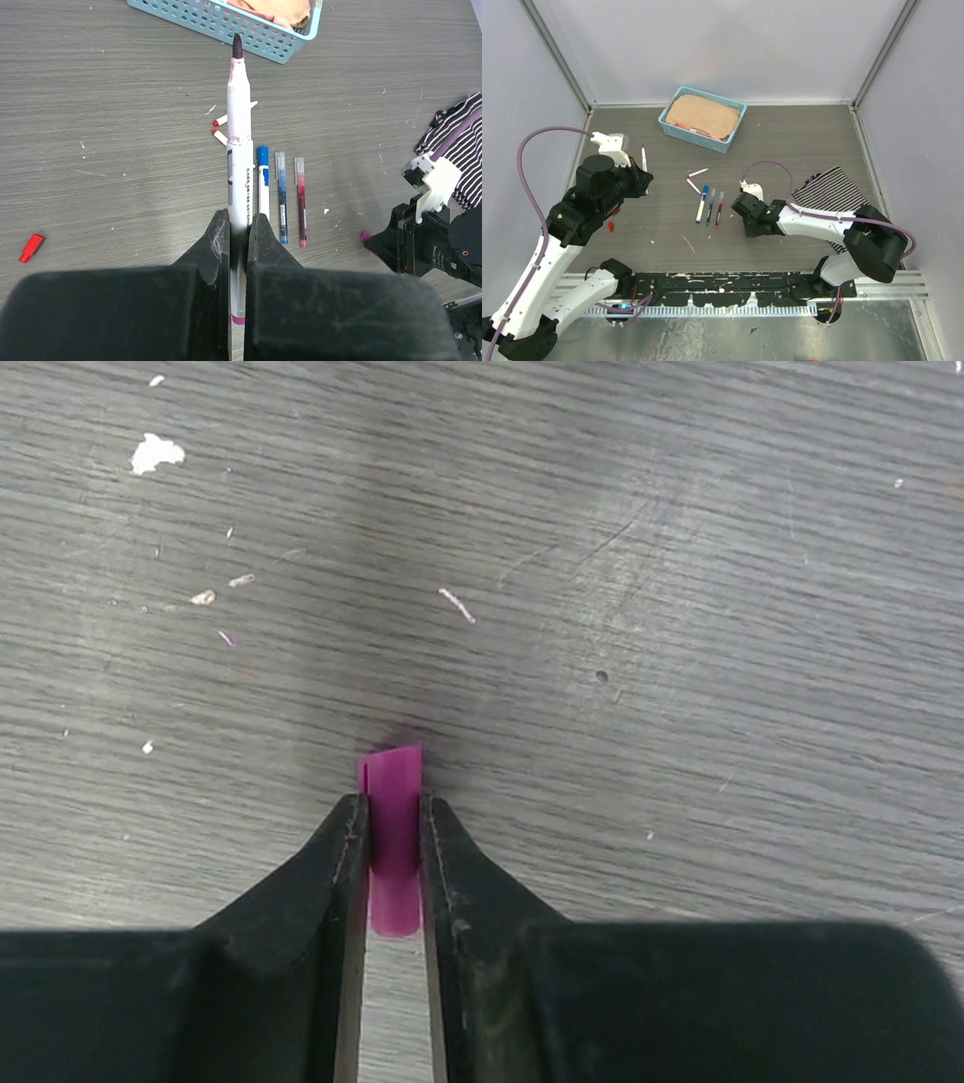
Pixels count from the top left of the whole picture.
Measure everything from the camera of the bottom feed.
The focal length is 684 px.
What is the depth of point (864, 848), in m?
0.155
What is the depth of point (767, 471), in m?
0.124
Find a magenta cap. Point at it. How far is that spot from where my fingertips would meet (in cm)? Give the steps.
Where the fingertips would meet: pixel (389, 806), depth ~ 14.9 cm
Magenta cap: pixel (394, 778), depth ~ 14.2 cm
Forward = object depth - fingertip depth = 14.2 - 14.9 = -0.7 cm
Right of the fingertips ~ 0.1 cm
Down from the fingertips ~ -0.7 cm
Distance = sqrt(forward**2 + right**2 + down**2) = sqrt((-0.7)**2 + 0.1**2 + (-0.7)**2) = 1.0 cm
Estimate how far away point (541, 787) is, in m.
0.153
